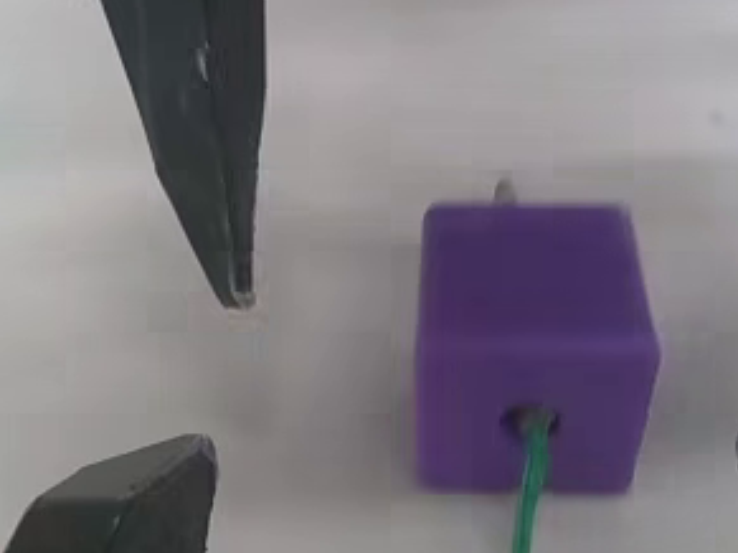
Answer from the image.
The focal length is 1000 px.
Point (277, 402) appears at a camera distance of 0.144 m.
Point (407, 488) appears at a camera distance of 0.132 m.
From the viewpoint of this photo, point (242, 102) is 0.120 m away.
In this photo, of point (57, 511) and point (176, 123), the more distant one is point (176, 123).
From point (57, 511) to point (485, 374) it is 0.058 m.
